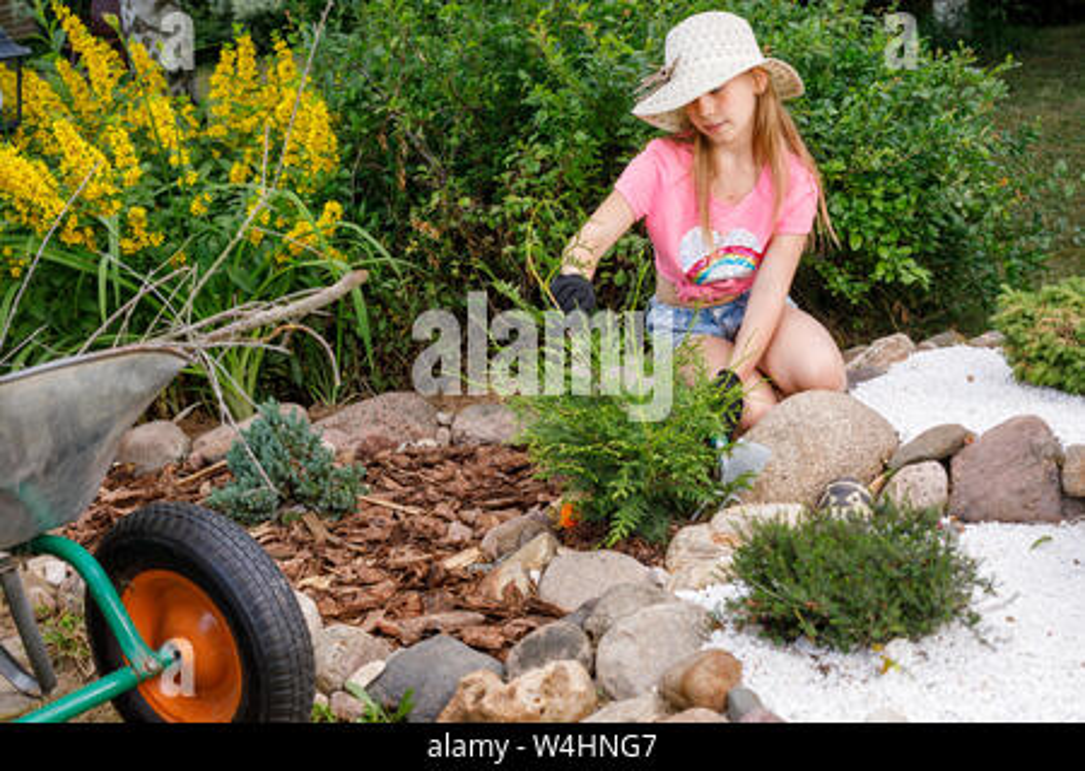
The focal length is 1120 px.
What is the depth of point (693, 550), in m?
2.770
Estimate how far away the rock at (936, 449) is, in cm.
305.3
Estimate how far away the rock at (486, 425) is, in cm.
384.6
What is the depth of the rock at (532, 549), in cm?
286.1
